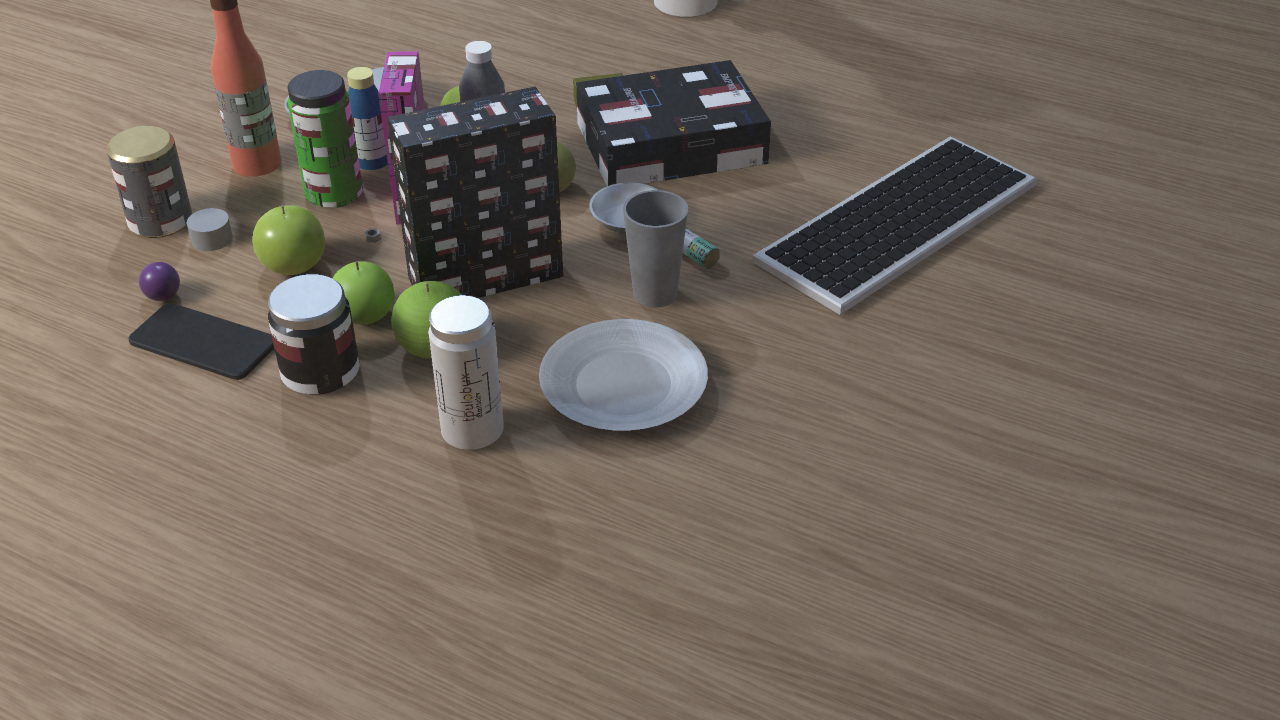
Query: What's the depth of the can at pixel (149,181) in this frame (feet)? No need to be exact.
Result: 5 ft
Query: How much distance separates the camera from the spot at pixel (526,162) (feet)? No need to be exact.
Result: 5 ft
Query: The spot at pixel (1222,99) and the spot at pixel (811,255): which of them is farther from the lens?
Result: The spot at pixel (1222,99)
Query: How much distance separates the camera from the plate at pixel (623,374) (feet)? No need to be exact.
Result: 5 ft
Query: Report the depth value at the box at pixel (672,123). In feet, please. No need to be exact.
Result: 6 ft
Query: What's the distance from my viewpoint to the phone at pixel (203,341) (feet)? No need to be exact.
Result: 5 ft
Query: Does the spot at pixel (579,491) sit beyond the 8 ft mark from the camera? Return a boolean.
Result: False
Query: How much more distant than the spot at pixel (712,638) is the spot at pixel (1240,334) (feet)? No need to be exact.
Result: 1 ft
